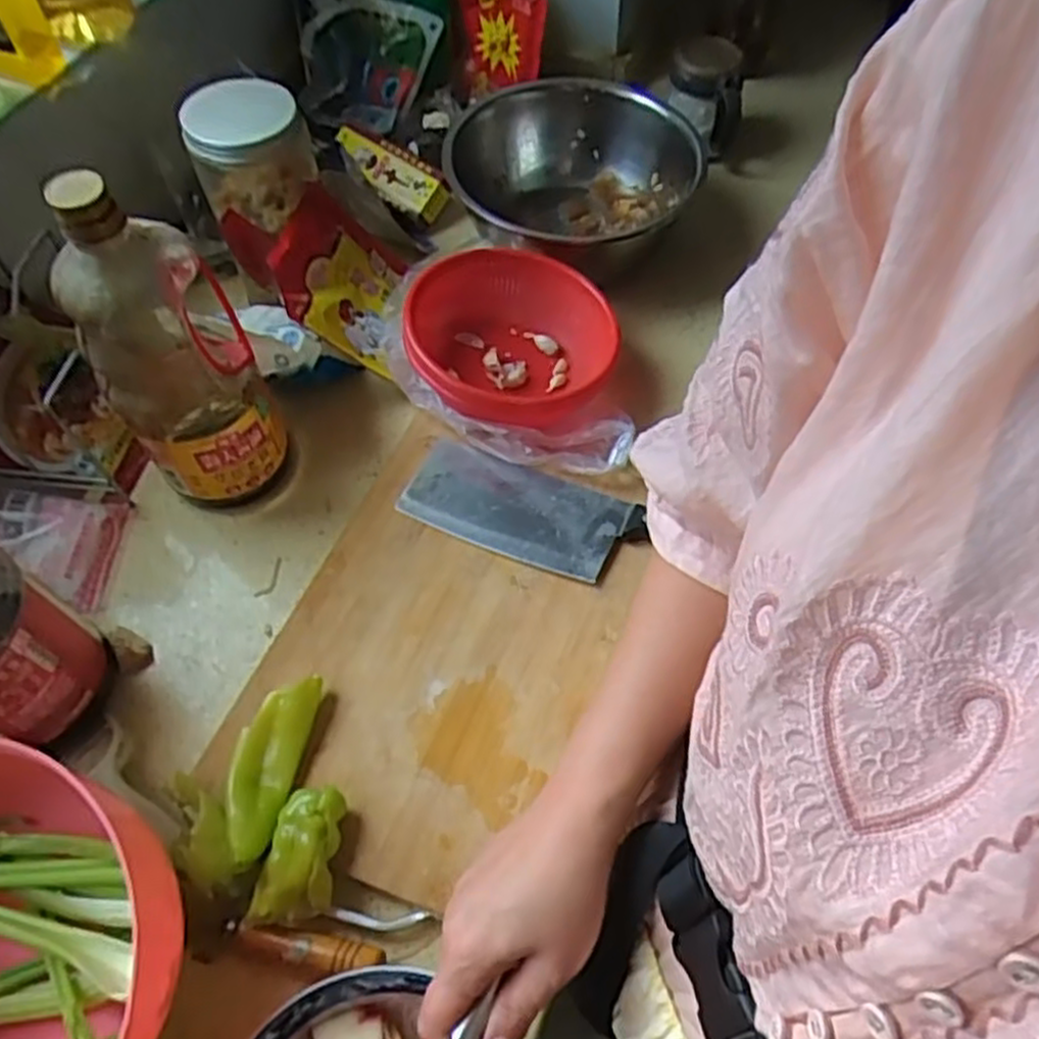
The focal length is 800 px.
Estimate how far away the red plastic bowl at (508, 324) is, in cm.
66.9
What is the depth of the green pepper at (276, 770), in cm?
51.1
